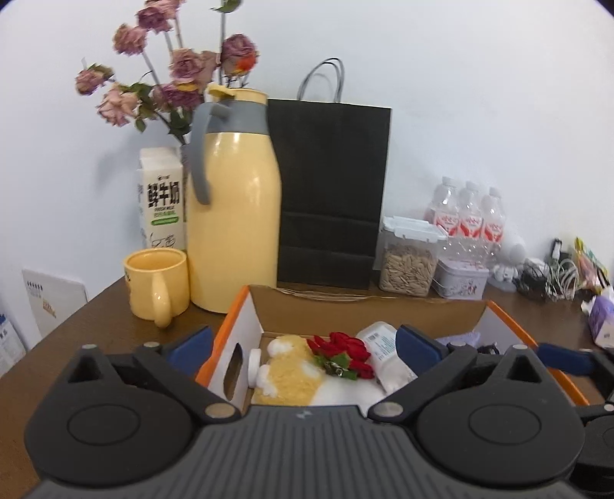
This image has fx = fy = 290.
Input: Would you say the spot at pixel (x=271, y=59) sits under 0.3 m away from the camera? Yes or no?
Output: No
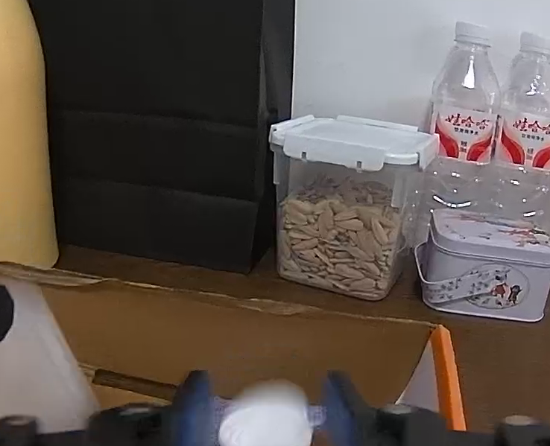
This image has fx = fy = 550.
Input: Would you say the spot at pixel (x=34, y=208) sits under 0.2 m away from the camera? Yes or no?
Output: No
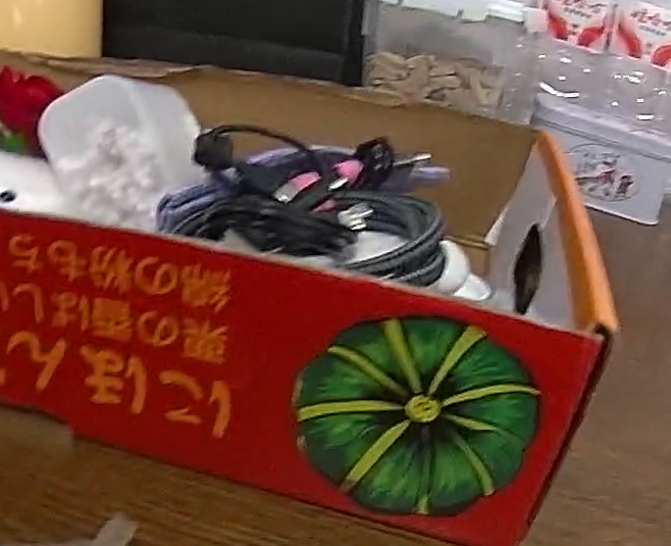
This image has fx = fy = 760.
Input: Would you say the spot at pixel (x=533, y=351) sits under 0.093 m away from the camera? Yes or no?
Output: No
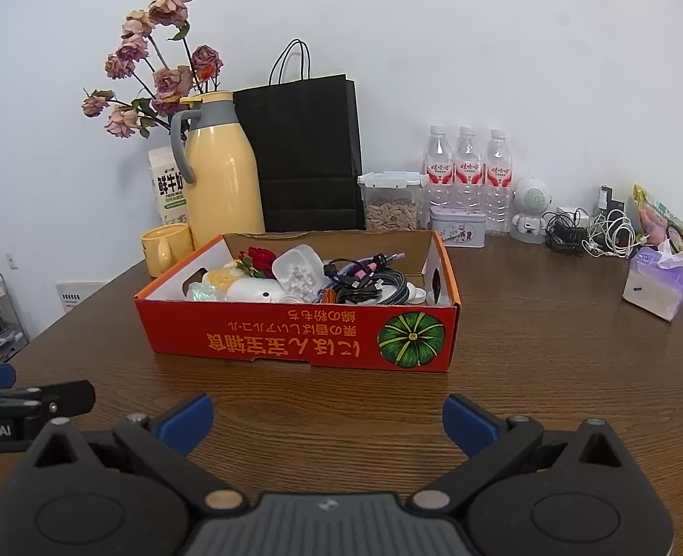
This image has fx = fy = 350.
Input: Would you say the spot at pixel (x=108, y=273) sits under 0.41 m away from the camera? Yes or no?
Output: No
